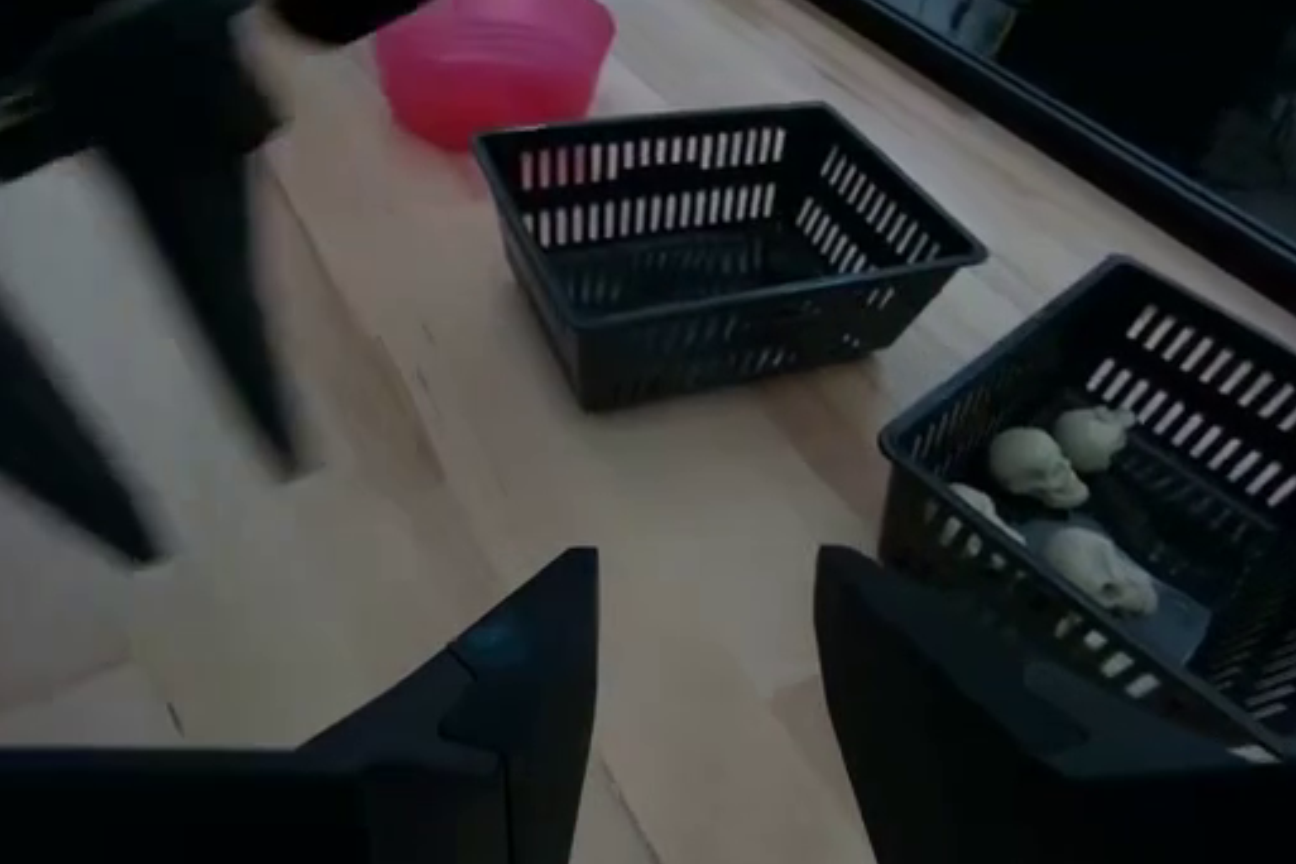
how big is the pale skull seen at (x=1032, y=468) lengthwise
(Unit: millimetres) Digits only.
30

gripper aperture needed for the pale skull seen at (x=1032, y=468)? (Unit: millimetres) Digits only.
20

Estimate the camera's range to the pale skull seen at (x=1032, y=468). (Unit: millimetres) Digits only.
266

